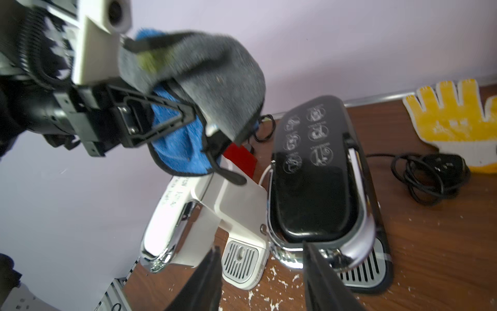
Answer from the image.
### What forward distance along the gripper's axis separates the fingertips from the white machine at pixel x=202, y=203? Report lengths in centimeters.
About 15.5 centimeters.

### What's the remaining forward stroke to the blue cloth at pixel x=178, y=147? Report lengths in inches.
Around 5.2 inches to go.

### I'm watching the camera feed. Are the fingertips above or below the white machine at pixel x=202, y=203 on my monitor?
The fingertips appear below the white machine at pixel x=202, y=203 in the frame.

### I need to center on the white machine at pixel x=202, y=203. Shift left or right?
From what I can see, left.

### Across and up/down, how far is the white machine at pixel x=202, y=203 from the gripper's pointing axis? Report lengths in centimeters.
Go 8.6 centimeters to the left and 9.9 centimeters down.

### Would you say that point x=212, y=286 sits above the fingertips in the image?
No.

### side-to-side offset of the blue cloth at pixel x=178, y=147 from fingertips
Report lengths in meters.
Probably 0.095 meters to the left.

